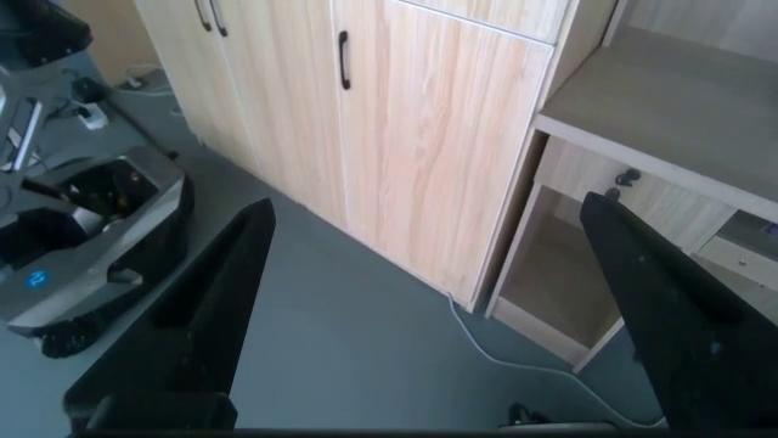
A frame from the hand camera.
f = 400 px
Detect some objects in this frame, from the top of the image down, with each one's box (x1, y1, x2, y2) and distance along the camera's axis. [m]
- light wooden cabinet: [136, 0, 258, 172]; 1.137 m
- light wooden cabinet: [334, 0, 551, 307]; 0.775 m
- light wooden cabinet: [214, 0, 346, 230]; 0.937 m
- light wooden cabinet: [487, 0, 778, 371]; 0.661 m
- white cable: [115, 63, 174, 97]; 1.764 m
- white power strip: [78, 103, 108, 130]; 1.597 m

